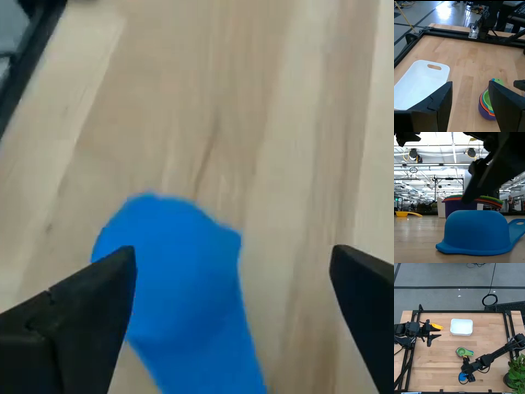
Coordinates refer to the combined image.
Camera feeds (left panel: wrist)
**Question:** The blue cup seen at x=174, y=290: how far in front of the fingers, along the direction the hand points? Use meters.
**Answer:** Approx. 0.016 meters

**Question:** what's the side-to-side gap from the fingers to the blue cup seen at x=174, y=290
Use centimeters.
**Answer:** Left by 1.9 centimeters

